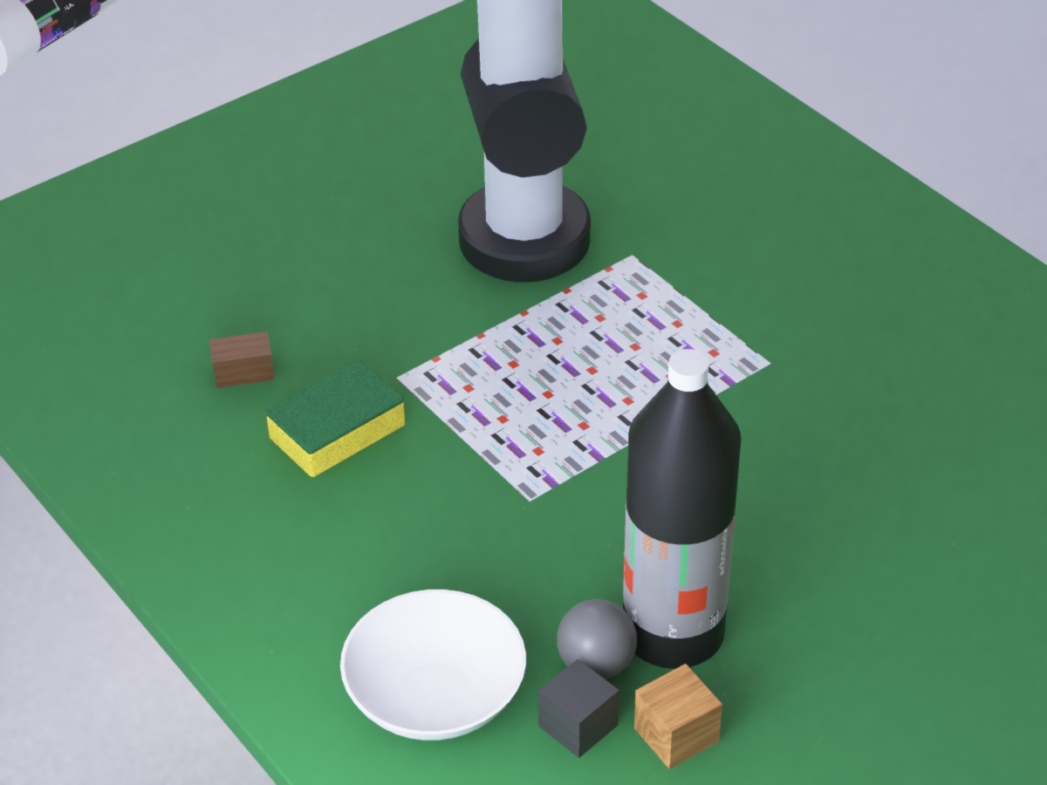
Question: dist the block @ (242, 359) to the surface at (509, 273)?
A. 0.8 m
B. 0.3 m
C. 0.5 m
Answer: B. 0.3 m

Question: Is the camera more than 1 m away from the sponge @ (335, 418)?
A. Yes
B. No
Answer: A. Yes

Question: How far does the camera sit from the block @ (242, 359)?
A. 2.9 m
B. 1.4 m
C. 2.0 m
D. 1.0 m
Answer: C. 2.0 m

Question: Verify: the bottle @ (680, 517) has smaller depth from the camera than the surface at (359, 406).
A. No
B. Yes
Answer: B. Yes

